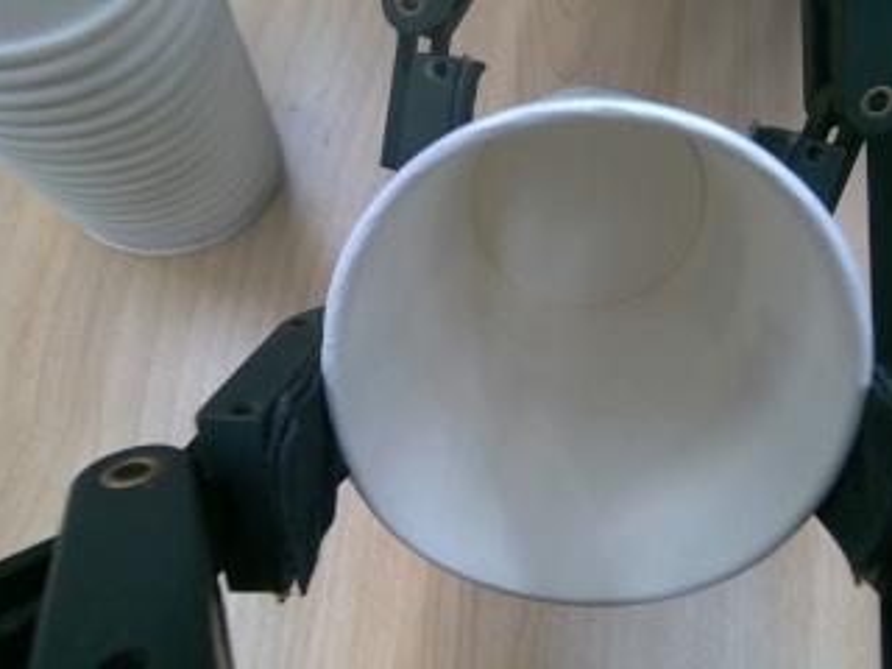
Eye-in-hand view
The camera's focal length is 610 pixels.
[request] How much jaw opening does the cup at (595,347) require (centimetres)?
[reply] 7
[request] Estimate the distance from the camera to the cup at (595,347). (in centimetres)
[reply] 13
